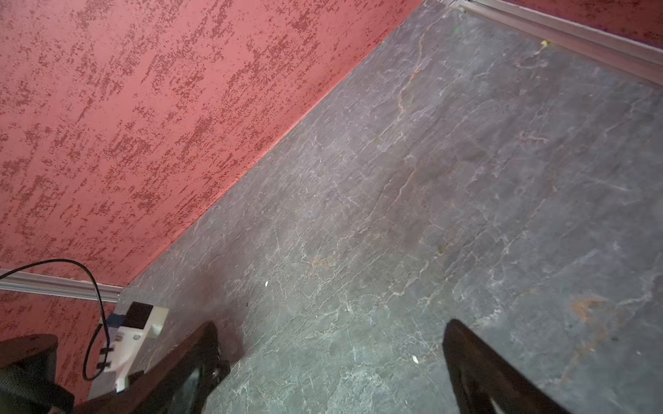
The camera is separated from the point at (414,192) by 28 centimetres.
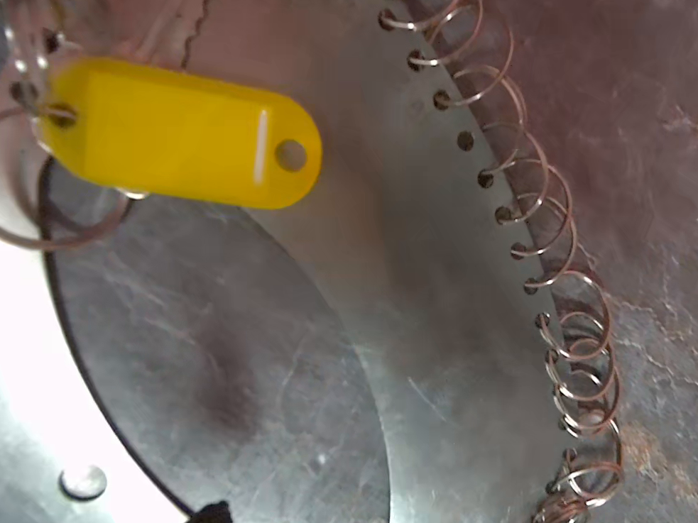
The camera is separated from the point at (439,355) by 12 centimetres.
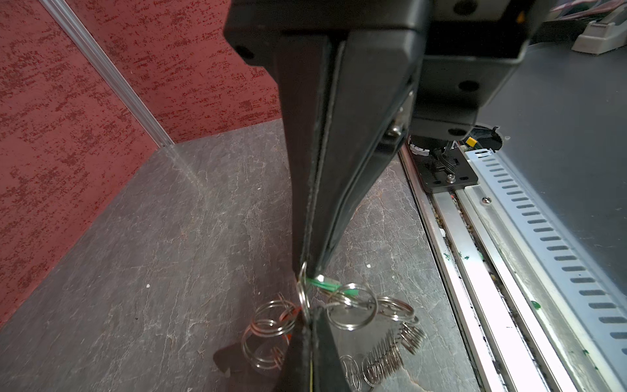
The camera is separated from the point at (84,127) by 56 centimetres.
